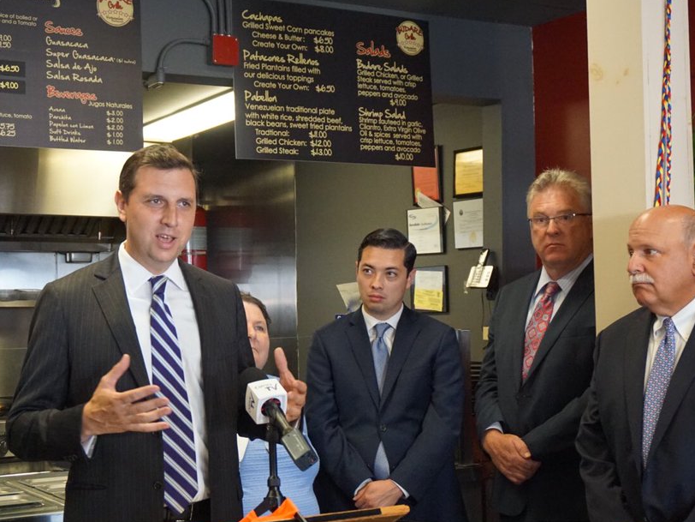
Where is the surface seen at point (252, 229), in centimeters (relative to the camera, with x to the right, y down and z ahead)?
(-67, -22, 726)

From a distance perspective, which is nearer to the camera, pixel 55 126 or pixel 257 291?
pixel 55 126

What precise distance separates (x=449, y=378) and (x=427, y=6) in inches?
85.4

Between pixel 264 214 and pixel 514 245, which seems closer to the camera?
pixel 514 245

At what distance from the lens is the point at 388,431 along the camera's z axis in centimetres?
323

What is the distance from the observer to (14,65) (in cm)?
395

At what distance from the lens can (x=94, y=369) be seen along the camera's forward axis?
7.14 ft

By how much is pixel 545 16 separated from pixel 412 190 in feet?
4.14

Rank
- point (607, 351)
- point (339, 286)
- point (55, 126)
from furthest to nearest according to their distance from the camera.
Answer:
point (339, 286)
point (55, 126)
point (607, 351)

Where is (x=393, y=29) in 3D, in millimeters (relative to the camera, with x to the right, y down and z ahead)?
(211, -1071, 4806)

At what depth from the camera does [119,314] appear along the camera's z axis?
220 centimetres

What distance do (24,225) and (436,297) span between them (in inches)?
98.6

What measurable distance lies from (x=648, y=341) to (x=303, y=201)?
4.28 m

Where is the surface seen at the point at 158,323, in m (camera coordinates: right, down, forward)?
(-0.41, 0.14, 2.23)

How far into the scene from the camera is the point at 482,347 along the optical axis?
17.9 ft

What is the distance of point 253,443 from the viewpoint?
8.97 ft

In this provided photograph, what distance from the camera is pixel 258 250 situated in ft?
23.5

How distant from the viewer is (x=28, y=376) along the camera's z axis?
219 cm

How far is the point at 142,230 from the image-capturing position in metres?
2.25

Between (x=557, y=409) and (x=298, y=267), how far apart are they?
3.87 m

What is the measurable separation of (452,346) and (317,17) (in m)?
1.90

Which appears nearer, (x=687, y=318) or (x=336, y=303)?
(x=687, y=318)

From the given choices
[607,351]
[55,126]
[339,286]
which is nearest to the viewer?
[607,351]
